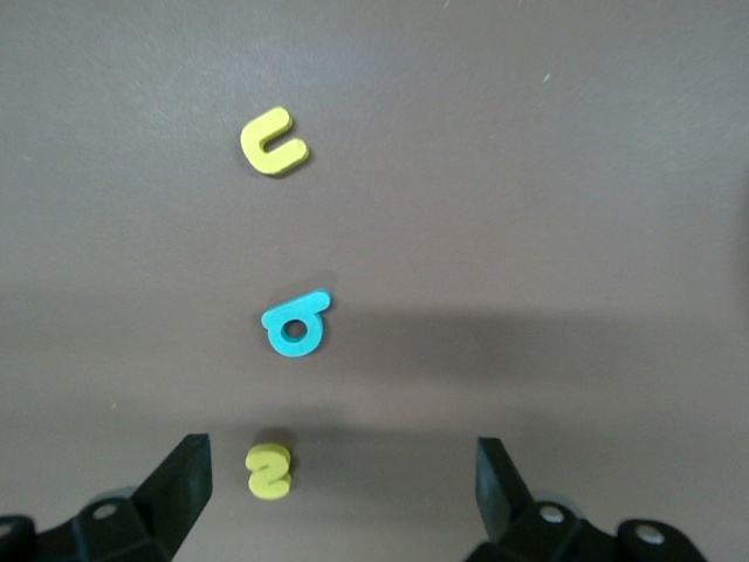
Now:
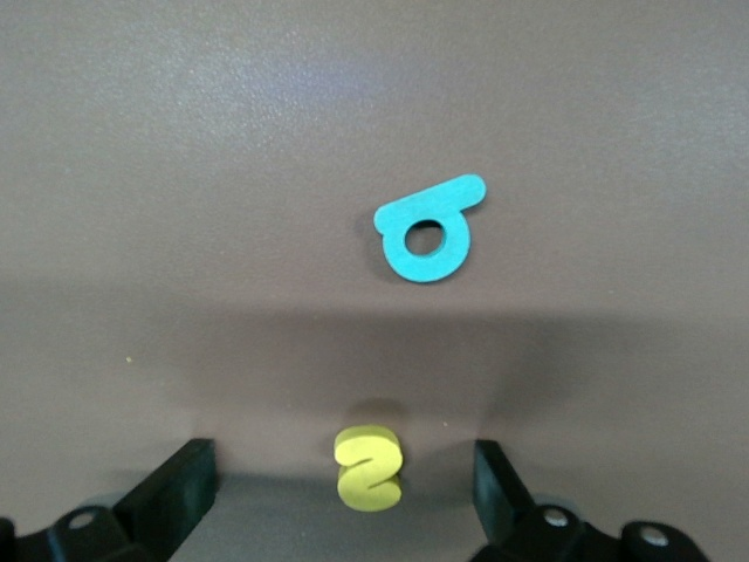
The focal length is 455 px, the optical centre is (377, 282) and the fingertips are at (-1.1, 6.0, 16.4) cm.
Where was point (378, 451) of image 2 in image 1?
[273, 460]
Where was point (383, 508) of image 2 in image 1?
[282, 496]
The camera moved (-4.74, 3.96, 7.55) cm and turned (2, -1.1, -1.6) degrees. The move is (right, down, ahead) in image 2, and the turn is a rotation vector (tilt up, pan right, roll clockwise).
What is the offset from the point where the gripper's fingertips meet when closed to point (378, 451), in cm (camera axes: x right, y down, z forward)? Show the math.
Match in image 1: (273, 460)
Lens distortion: small
Without the rotation = (273, 460) rotated by (-2, 1.1, 1.6) degrees = (276, 475)
Parallax in x = 276 - 378 = -102 px
Pixels from centre = 276 - 377 = -101 px
Depth = (focal length × move right - pixels from centre × move ahead) / parallax = (455 × (-4.74) - (-101) × 7.55) / (-102) = (-2156.7 - (-762.55)) / (-102) = -1394.15 / (-102) = 13.7 cm
Right of the camera = (x - centre x) × depth / focal length = (378 - 377) × 13.7 / 455 = 0.0 cm
Down from the camera = (y - centre y) × depth / focal length = (451 - 282) × 13.7 / 455 = 5.1 cm
Offset = (right, down, depth) - fingertips = (0.0, 5.1, 13.7) - (-1.1, 6.0, 16.4) = (1.1, -0.9, -2.7) cm
Between the fingers? maybe
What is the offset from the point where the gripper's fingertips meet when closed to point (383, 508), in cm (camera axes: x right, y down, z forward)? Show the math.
Match in image 1: (282, 496)
Lens distortion: small
Without the rotation = (282, 496) rotated by (-2, 1.1, 1.6) degrees = (283, 512)
Parallax in x = 283 - 383 = -100 px
Pixels from centre = 283 - 377 = -94 px
Depth = (focal length × move right - pixels from centre × move ahead) / parallax = (455 × (-4.74) - (-94) × 7.55) / (-100) = (-2156.7 - (-709.7)) / (-100) = -1447 / (-100) = 14.5 cm
Right of the camera = (x - centre x) × depth / focal length = (383 - 377) × 14.5 / 455 = 0.2 cm
Down from the camera = (y - centre y) × depth / focal length = (508 - 282) × 14.5 / 455 = 7.2 cm
Offset = (right, down, depth) - fingertips = (0.2, 7.2, 14.5) - (-1.1, 6.0, 16.4) = (1.3, 1.2, -1.9) cm
Between the fingers? maybe
